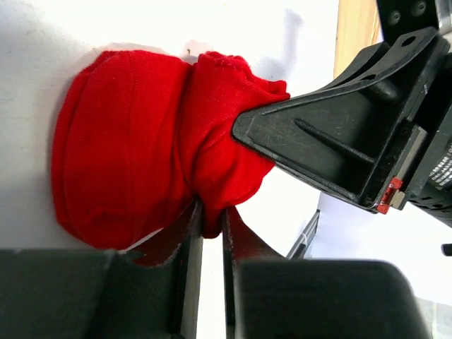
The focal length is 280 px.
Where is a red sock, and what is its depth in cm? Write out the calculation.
Location: (224, 172)
Opposite edges: (204, 236), (244, 61)
Apparent size = sqrt((244 - 204)**2 + (236 - 61)**2) = 180 px
Actual size ~ 8.8 cm
Depth = focal length * actual size / apparent size = 280 * 8.8 / 180 = 13.7 cm
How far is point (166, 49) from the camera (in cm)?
12.6
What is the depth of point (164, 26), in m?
0.122
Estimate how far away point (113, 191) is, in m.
0.107
